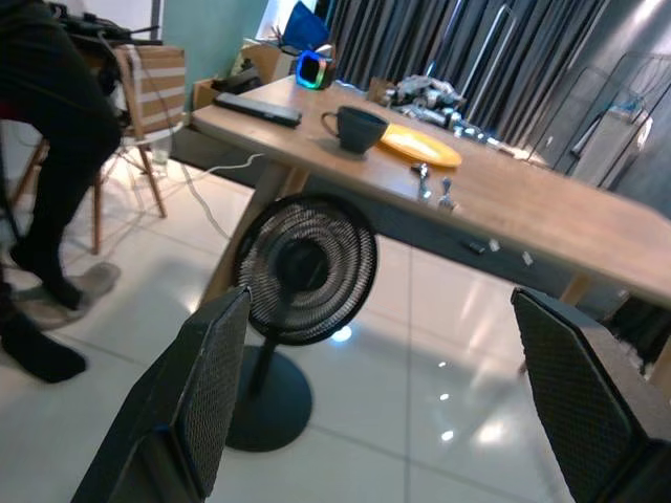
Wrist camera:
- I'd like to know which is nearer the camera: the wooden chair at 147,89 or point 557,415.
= point 557,415
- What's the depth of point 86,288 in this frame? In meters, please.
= 1.144
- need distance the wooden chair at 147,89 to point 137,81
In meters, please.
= 0.033
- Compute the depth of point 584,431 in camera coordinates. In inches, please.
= 2.9
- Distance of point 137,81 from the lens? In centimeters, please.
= 104.0
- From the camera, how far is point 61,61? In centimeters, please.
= 83.7
